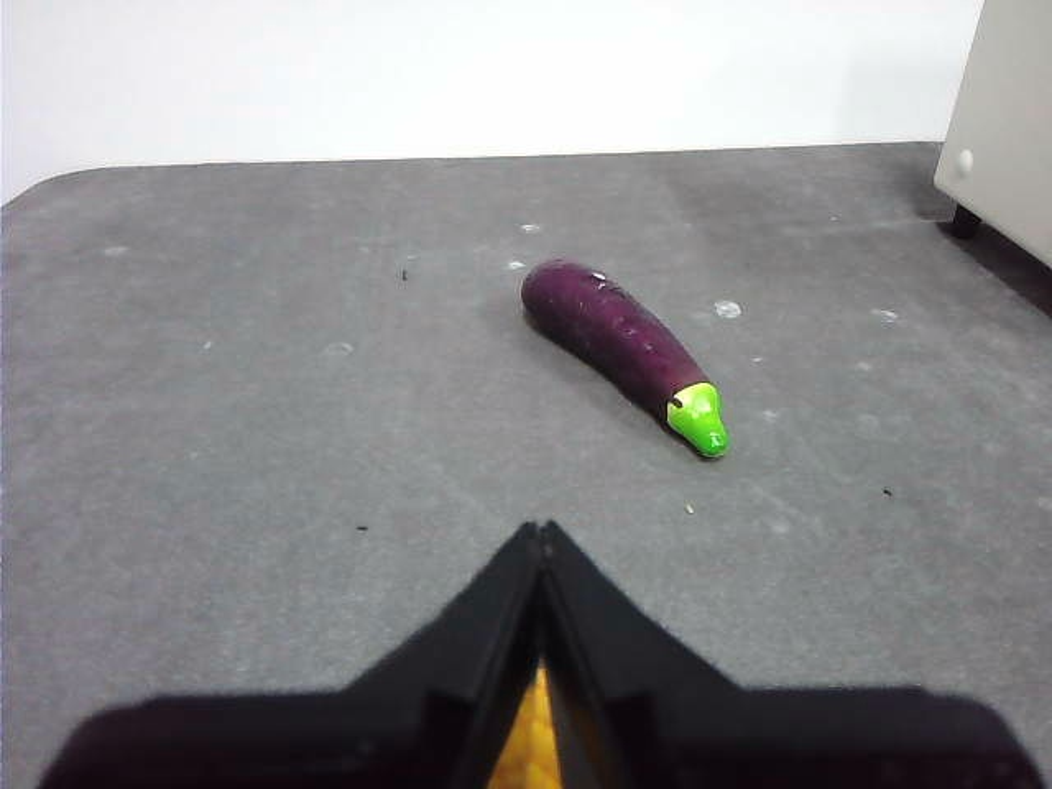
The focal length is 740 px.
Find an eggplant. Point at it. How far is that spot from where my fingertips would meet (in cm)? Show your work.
Where the fingertips would meet: pixel (544, 575), depth ≈ 12.3 cm
Eggplant: pixel (576, 303), depth ≈ 39.3 cm
Forward = object depth - fingertip depth = 39.3 - 12.3 = 27.0 cm
Right of the fingertips ≈ 1.9 cm
Down from the fingertips ≈ -7.9 cm
Straight-line distance = √(forward² + right² + down²) = √(27.0² + 1.9² + (-7.9)²) = 28.2 cm
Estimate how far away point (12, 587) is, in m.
0.280
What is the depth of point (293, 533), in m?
0.303
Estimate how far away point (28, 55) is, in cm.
63.6
